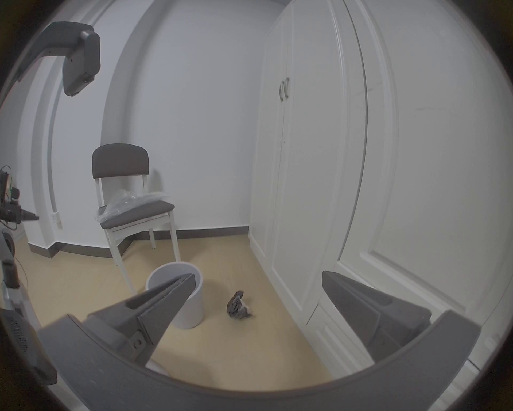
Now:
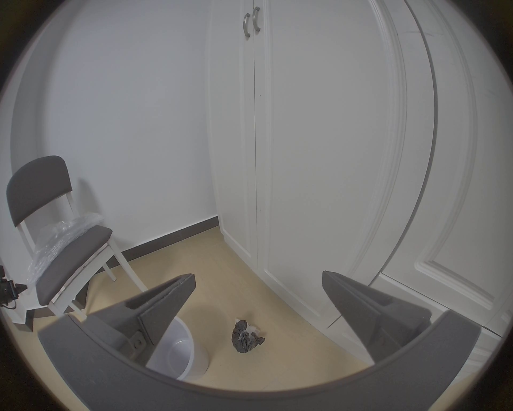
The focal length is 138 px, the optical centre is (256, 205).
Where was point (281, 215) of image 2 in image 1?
[287, 220]
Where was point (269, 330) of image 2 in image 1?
[258, 316]
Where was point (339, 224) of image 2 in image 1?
[314, 224]
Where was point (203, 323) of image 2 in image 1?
[210, 293]
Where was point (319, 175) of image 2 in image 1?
[307, 193]
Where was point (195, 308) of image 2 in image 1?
[209, 282]
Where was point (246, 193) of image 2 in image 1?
[270, 205]
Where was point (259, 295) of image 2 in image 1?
[262, 289]
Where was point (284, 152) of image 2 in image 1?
[292, 179]
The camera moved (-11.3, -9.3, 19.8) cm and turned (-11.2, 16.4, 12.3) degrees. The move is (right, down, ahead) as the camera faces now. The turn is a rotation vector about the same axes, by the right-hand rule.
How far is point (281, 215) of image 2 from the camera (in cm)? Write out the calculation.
In image 1: (287, 220)
Lens distortion: small
With the camera's turn undone = (287, 220) rotated by (11.2, -16.4, -12.3) degrees = (247, 190)
Disparity in x = 247 − 281 = -34 px
Pixels from centre = 247 − 256 = -9 px
Depth = (focal length × move right − pixels from centre × move ahead) ÷ disparity = (138 × (-11.3) − (-9) × 19.8) ÷ (-34) = (-1559.4 − (-178.2)) ÷ (-34) = -1381.2 ÷ (-34) = 40.6 cm
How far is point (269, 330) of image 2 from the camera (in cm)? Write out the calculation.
In image 1: (258, 316)
Lens distortion: too large to triangulate
Depth by eye ≈ 44.7 cm
